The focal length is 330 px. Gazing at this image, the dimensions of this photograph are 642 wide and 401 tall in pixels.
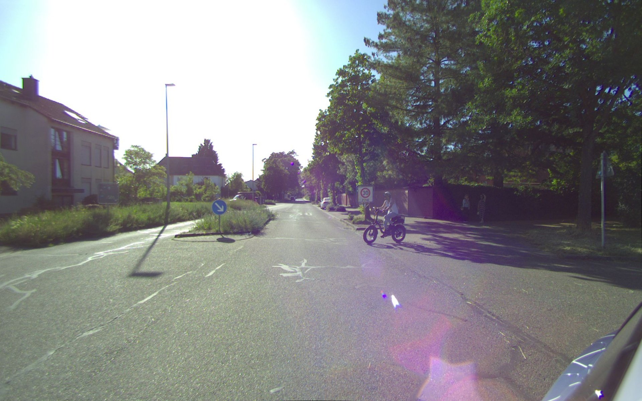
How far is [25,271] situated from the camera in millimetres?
6720

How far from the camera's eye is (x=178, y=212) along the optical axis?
2157 centimetres

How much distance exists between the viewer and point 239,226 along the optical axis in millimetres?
13557

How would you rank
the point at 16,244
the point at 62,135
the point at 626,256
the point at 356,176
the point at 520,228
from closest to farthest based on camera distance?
the point at 626,256
the point at 16,244
the point at 520,228
the point at 356,176
the point at 62,135

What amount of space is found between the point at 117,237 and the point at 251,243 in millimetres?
6044

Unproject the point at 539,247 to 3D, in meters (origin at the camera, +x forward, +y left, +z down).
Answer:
(10.20, -6.84, 1.50)

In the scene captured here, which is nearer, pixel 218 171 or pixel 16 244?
pixel 16 244

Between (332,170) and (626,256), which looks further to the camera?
(332,170)

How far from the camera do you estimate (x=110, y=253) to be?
29.1 ft

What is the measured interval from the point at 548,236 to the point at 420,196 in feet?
33.6

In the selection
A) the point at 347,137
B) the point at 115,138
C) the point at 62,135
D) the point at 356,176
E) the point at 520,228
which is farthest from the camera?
the point at 115,138

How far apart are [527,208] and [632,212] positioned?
7.43 m

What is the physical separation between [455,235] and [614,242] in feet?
15.1

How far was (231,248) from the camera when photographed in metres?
9.20

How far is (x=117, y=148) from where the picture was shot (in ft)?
103

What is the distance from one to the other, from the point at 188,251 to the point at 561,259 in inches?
375

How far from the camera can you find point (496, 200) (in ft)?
72.7

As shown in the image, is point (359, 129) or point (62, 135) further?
point (62, 135)

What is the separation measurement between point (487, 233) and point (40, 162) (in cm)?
2701

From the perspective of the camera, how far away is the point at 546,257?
8658 millimetres

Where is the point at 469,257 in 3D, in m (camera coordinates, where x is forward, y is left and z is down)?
(8.53, -3.94, 1.49)

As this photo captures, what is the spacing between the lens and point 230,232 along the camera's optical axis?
1288 centimetres

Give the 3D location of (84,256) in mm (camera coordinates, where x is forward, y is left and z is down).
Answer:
(8419, 5880, 1453)
